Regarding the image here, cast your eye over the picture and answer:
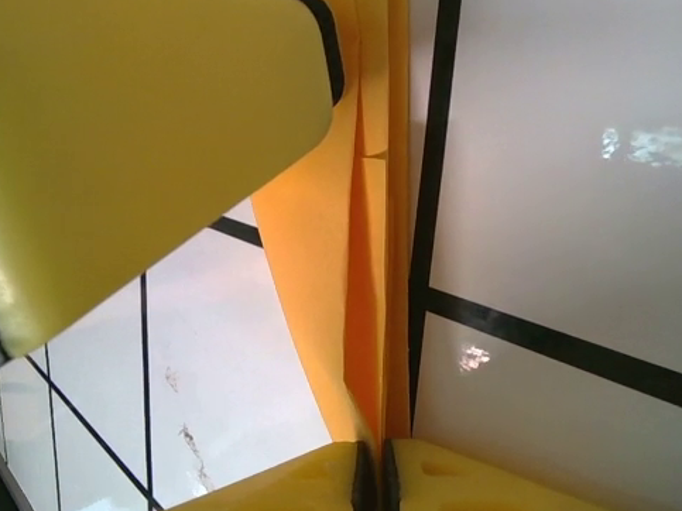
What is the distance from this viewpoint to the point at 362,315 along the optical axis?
92mm

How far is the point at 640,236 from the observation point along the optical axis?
6.3cm

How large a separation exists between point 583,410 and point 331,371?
45 mm

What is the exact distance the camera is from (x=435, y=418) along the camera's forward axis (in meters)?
0.089

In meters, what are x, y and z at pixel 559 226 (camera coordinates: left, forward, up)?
(-0.028, 0.070, 0.004)

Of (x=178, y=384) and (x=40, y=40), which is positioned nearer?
(x=40, y=40)

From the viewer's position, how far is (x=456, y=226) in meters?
0.082

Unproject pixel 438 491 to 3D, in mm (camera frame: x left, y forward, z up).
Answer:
(-13, 70, -30)

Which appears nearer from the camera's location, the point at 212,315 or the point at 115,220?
the point at 115,220

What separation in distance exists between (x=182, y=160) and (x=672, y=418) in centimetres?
6.1

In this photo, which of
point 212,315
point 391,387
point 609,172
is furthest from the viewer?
point 212,315

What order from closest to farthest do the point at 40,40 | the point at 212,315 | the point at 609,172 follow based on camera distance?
the point at 40,40, the point at 609,172, the point at 212,315

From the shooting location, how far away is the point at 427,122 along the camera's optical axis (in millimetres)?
83

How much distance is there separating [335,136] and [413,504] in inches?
2.18

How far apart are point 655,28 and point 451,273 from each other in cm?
4.1

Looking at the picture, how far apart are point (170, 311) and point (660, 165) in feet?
0.417

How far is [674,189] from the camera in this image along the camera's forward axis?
6.0 centimetres

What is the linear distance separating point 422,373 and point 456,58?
48 millimetres

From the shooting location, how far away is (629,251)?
2.52 inches

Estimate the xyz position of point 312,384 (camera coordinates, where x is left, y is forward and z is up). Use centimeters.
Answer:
(0.5, 10.7, -2.5)

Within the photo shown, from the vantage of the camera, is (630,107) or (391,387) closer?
(630,107)

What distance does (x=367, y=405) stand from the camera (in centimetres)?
9.3

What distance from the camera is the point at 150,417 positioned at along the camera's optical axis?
0.175 metres
